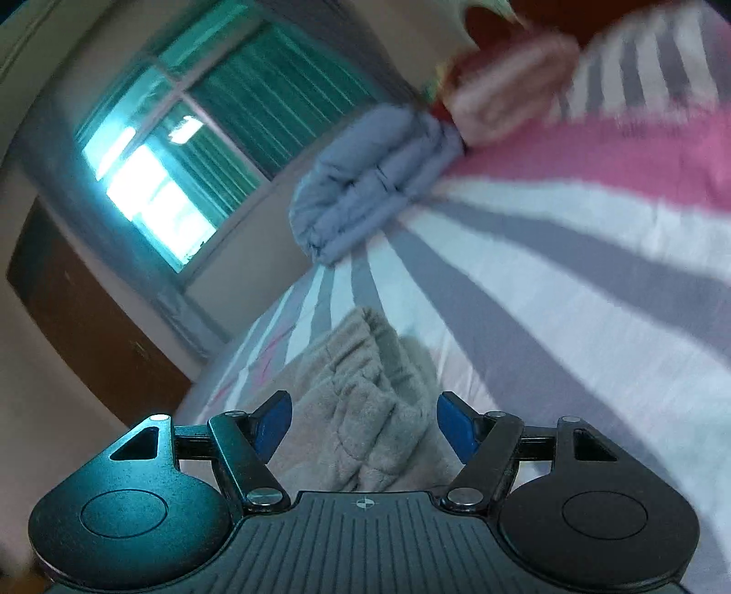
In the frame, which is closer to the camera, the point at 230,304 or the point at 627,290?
the point at 627,290

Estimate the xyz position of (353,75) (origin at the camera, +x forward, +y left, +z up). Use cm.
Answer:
(144.7, 7.9, 125.6)

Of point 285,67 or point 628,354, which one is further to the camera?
point 285,67

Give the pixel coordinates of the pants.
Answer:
(366, 411)

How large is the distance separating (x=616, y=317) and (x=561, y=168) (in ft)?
0.992

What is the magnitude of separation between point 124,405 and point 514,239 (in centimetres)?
260.1

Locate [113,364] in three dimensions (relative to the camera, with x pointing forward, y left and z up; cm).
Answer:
(182.1, 173.8, -32.8)

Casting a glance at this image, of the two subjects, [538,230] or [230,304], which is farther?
[230,304]

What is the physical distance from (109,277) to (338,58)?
1.831 meters

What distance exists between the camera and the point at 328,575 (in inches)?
1.49

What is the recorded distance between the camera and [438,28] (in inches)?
48.26

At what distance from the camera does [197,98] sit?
1.503 metres

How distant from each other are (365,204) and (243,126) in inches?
49.85

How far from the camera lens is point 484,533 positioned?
0.150 feet

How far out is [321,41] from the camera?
1.300 m

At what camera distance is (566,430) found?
3.03 inches

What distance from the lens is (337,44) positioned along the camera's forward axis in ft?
4.317

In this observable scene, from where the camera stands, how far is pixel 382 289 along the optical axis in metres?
0.508
